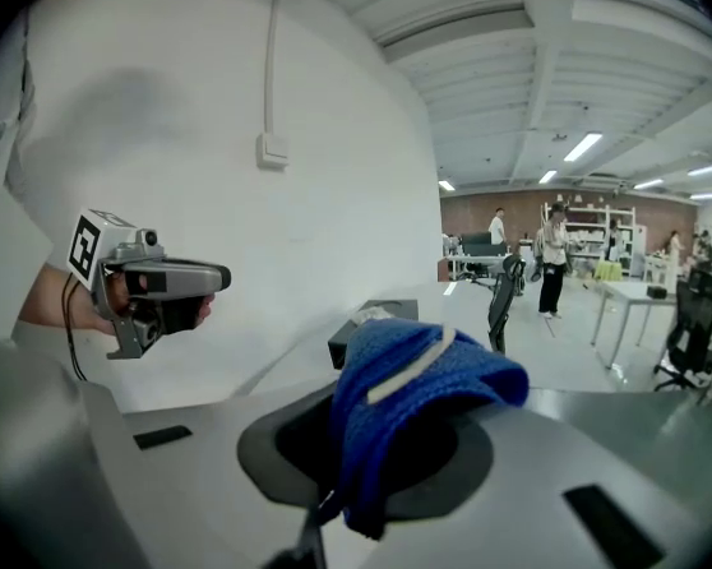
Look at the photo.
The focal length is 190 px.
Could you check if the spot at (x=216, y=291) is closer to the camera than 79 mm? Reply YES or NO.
NO
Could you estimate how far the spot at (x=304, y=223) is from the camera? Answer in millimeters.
It's roughly 619 mm from the lens.
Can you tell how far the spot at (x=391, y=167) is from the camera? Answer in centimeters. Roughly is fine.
105 cm, roughly.
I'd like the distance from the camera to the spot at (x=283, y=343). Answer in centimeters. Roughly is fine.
58 cm, roughly.
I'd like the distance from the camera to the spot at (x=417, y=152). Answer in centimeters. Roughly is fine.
Maybe 140 cm.
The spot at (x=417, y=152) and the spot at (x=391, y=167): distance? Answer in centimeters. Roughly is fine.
About 63 cm, straight-line.
